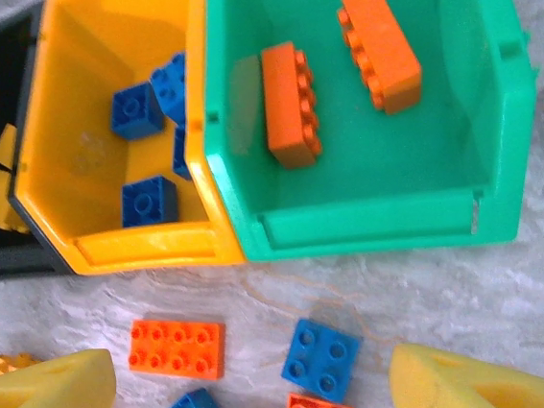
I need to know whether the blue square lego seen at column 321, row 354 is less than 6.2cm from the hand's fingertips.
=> no
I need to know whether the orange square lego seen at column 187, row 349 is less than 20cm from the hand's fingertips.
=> yes
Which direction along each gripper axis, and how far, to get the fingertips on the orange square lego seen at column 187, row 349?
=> left by 3.7cm, down by 9.2cm and forward by 10.0cm
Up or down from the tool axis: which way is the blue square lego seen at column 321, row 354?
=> down
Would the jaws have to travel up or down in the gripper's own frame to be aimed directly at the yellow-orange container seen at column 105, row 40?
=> up
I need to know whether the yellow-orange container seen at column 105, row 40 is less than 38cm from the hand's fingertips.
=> yes
